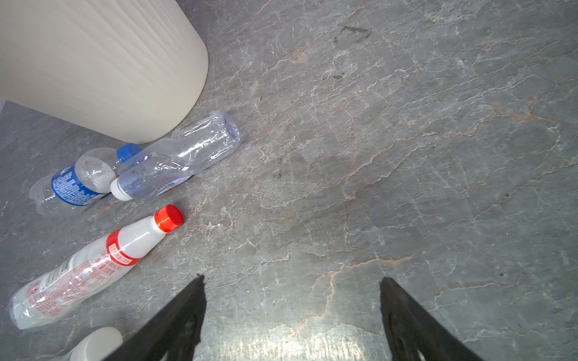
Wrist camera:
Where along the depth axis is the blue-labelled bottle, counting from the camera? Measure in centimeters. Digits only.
28

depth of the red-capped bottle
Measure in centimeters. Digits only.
23

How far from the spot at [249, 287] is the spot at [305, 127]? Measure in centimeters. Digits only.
19

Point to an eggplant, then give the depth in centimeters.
not in the image

